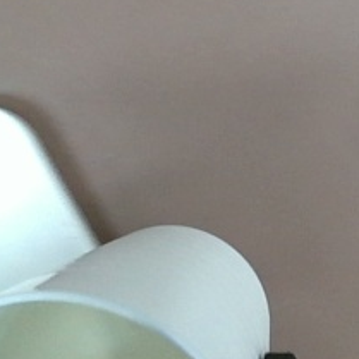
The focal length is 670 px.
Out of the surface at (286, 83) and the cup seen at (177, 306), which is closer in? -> The cup seen at (177, 306)
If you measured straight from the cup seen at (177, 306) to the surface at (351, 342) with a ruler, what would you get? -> 27.1 cm
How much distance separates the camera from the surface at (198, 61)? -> 36.0 cm
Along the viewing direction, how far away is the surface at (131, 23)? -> 36.2 cm
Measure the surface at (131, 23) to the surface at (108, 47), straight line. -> 1.8 cm
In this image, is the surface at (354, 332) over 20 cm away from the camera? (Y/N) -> Y
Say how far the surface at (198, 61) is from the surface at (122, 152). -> 6.6 cm
